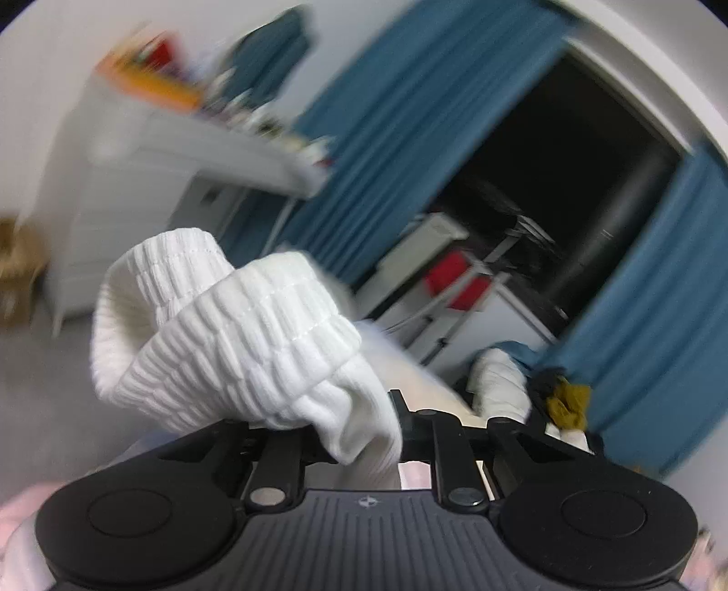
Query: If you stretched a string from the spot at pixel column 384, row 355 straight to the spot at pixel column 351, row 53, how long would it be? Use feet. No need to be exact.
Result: 6 ft or so.
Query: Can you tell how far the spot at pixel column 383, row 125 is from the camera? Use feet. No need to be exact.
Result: Looks like 6 ft.
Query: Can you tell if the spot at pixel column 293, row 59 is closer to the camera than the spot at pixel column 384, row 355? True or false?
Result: false
